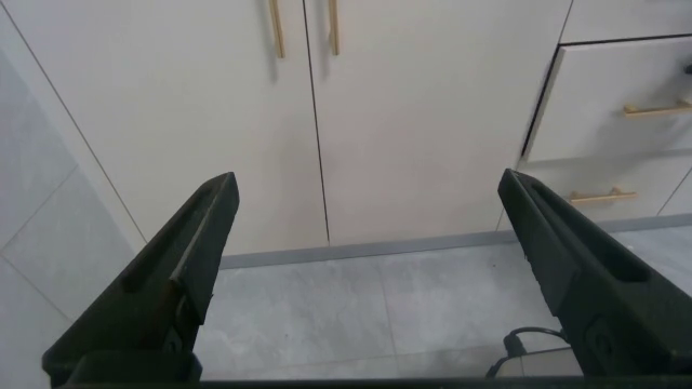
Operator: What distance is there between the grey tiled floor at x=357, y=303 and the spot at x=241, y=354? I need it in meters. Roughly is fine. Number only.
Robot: 0.29
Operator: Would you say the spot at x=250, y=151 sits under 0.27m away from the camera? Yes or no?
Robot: no
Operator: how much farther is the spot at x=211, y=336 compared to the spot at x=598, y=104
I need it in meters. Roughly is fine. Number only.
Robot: 0.16
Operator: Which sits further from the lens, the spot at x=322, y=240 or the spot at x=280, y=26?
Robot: spot at x=322, y=240
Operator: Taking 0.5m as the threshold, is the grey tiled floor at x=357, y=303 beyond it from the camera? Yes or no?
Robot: yes
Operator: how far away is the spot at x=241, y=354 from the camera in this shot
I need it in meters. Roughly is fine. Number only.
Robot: 0.79
